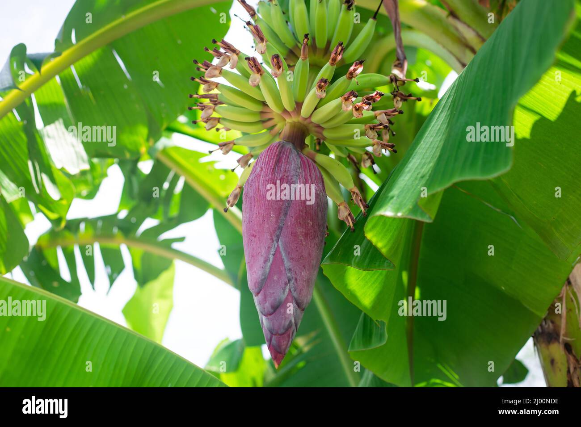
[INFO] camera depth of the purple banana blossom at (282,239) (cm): 74.2
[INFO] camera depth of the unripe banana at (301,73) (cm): 86.7
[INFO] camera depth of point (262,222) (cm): 74.8
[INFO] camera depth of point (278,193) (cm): 75.6
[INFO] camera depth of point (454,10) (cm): 103.8
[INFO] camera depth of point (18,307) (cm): 94.7
